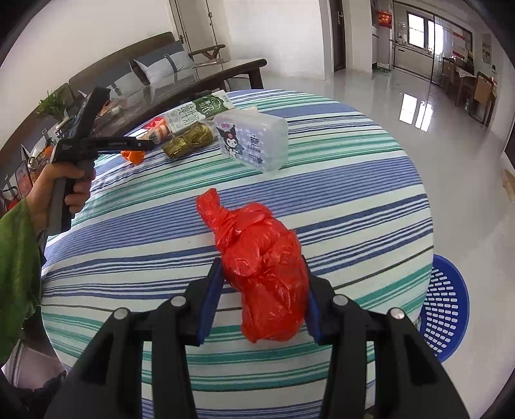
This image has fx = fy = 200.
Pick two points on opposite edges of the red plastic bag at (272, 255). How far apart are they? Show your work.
Actual span ≈ 4.4 cm
Endpoints: (224, 273), (300, 245)
Span in the image = √((300 - 224)² + (273 - 245)²) = 81 px
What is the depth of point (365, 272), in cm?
13.2
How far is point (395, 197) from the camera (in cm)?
17.2
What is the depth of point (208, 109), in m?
0.294
